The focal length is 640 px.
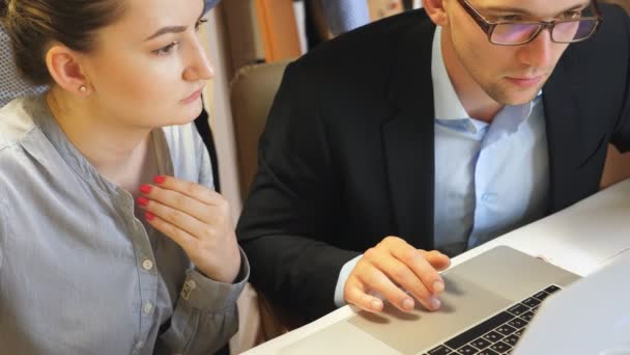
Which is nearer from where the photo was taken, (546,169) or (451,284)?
(451,284)

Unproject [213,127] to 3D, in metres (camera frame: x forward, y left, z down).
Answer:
(2.31, 0.36, -0.18)

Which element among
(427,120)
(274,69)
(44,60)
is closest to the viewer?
(44,60)

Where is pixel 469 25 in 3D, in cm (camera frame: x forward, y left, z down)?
(100, -24, -24)

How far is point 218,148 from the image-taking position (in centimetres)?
240

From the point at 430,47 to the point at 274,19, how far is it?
2.92 ft

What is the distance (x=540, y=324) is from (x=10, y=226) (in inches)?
25.3

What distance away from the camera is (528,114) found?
3.70 ft

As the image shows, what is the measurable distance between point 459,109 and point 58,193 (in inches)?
25.1

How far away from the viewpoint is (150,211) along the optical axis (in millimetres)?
902

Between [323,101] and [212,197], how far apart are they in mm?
278

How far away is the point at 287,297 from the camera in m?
1.07

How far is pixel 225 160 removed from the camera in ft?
8.00

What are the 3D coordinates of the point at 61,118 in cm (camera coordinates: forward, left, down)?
(86, 34, -8)

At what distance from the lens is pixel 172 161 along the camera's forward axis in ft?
3.39

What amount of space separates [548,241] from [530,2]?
375 mm

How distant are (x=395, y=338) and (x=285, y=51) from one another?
4.32ft

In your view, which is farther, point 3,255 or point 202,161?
point 202,161

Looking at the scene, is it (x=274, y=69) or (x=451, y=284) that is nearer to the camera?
(x=451, y=284)

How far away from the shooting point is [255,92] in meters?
1.27

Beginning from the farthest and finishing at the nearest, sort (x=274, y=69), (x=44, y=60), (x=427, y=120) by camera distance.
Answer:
(x=274, y=69) → (x=427, y=120) → (x=44, y=60)

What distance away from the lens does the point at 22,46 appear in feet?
2.71

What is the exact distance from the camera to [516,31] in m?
0.93
